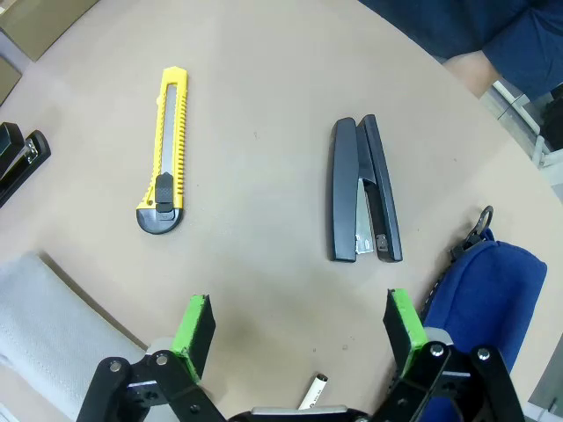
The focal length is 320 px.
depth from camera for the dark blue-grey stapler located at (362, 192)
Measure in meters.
Roughly 0.239 meters.
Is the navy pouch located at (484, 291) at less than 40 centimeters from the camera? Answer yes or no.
Yes
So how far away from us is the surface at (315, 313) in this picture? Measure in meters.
The surface at (315, 313) sits about 0.248 meters away.
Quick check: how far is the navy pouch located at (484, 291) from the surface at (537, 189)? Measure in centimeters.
It comes to 18.3 centimeters.
